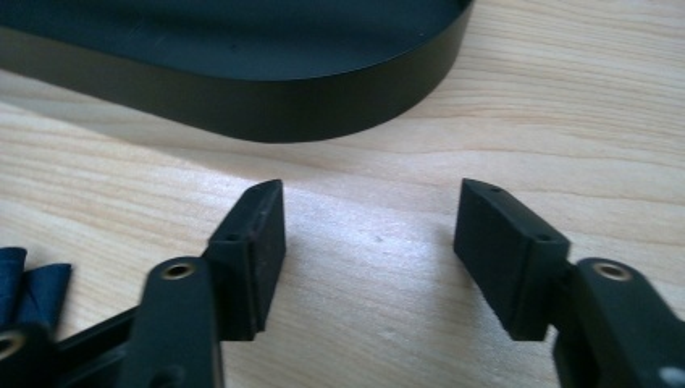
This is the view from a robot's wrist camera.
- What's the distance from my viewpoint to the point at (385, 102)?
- 12.2 cm
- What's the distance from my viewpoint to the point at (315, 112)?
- 11.5 cm
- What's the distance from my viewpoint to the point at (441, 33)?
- 11.2 cm
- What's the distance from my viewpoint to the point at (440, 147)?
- 12.7 cm
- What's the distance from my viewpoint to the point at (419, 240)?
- 10.9 cm
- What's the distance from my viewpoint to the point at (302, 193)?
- 11.9 cm
